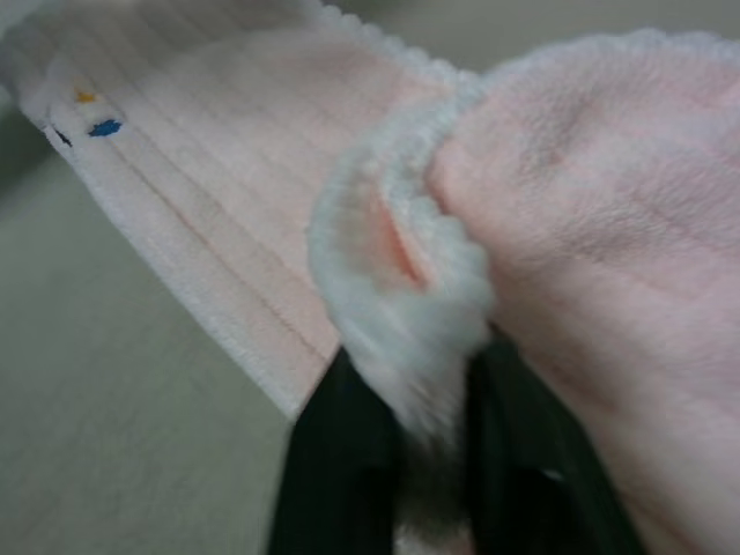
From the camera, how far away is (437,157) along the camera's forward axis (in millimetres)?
99

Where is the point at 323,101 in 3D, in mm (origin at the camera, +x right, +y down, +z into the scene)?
(-12, -57, 150)

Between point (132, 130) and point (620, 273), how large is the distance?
15.9 cm

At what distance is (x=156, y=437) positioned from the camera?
146 millimetres

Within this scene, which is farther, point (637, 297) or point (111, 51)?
point (111, 51)

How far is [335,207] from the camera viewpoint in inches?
3.55

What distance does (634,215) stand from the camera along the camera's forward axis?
89 mm

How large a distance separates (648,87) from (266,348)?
10.3cm

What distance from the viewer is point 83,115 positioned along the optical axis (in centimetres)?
17.1

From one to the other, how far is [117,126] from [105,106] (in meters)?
0.014

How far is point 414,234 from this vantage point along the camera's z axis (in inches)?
3.14

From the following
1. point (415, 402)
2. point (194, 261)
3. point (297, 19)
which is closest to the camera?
point (415, 402)

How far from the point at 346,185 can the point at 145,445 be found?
110mm

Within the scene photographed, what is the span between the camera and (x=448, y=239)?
0.250ft

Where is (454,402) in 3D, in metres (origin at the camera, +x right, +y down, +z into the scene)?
(0.013, 0.018, 0.063)

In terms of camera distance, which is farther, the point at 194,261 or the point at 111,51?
the point at 111,51

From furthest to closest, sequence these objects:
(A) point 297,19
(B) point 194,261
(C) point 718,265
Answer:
(A) point 297,19 > (B) point 194,261 > (C) point 718,265

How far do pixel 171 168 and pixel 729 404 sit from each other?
0.156 metres

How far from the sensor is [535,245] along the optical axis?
91 millimetres

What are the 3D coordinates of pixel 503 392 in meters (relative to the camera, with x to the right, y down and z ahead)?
(0.019, 0.015, 0.060)

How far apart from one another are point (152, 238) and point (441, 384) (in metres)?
0.109

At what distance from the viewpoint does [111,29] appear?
0.634ft

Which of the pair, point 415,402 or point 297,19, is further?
point 297,19
